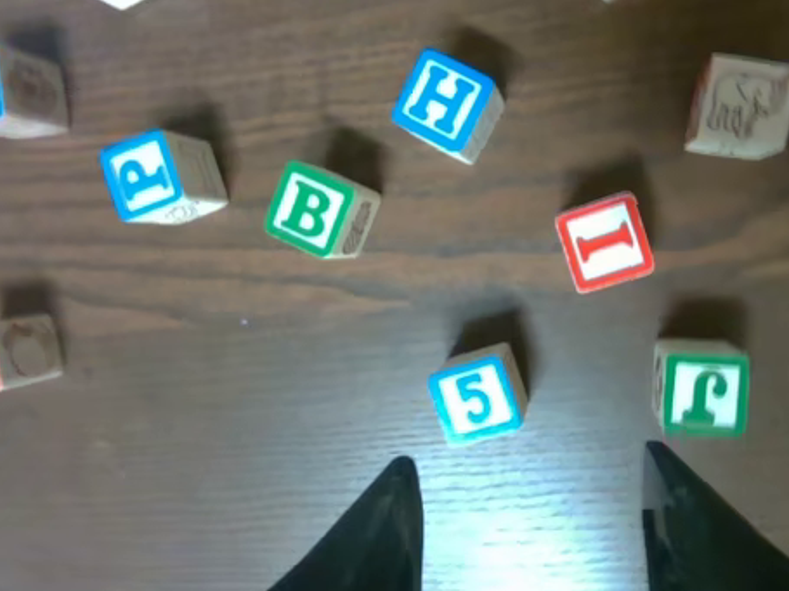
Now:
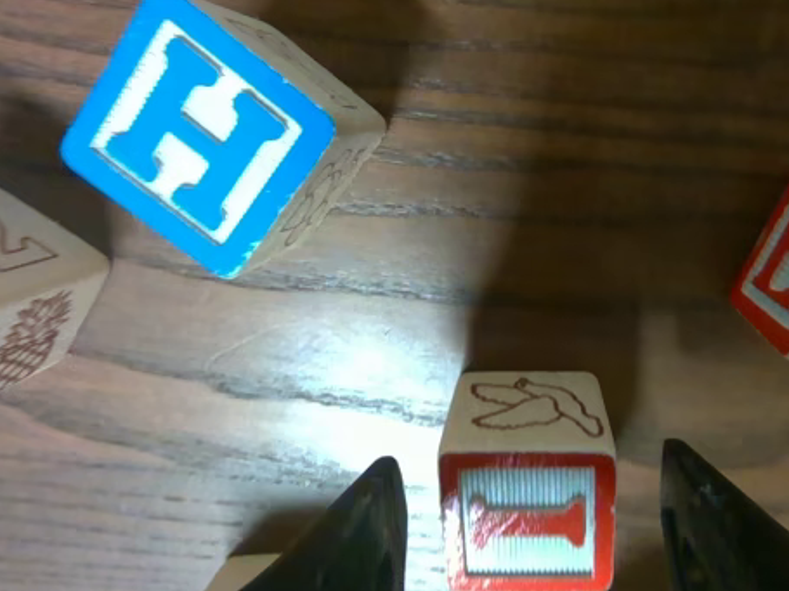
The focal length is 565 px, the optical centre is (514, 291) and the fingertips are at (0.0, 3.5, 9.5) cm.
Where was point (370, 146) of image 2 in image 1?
[500, 112]
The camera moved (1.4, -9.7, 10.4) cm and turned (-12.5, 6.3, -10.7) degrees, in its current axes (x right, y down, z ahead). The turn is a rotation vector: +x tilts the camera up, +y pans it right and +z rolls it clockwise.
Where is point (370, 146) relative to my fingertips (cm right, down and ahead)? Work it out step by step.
Match in image 1: (500, 112)
Lens distortion: small
With the camera's turn undone = (500, 112) rotated by (12.5, -6.3, 10.7) degrees = (483, -43)
Disparity in y = -43 - 146 = -189 px
Pixels from centre = -43 - 291 = -334 px
Depth = (focal length * move down - pixels from centre * move ahead) / disparity = (565 * (-9.7) - (-334) * 10.4) / (-189) = (-5480.5 - (-3473.6)) / (-189) = -2006.9 / (-189) = 10.6 cm
Right of the camera = (x - centre x) * depth / focal length = (370 - 514) * 10.6 / 565 = -2.7 cm
Down from the camera = (y - centre y) * depth / focal length = (146 - 291) * 10.6 / 565 = -2.7 cm
From the fingertips = (right, down, depth) - fingertips = (-2.7, -2.7, 10.6) - (0.0, 3.5, 9.5) = (-2.7, -6.2, 1.1) cm
If I closed now, would that point be between the fingertips? no
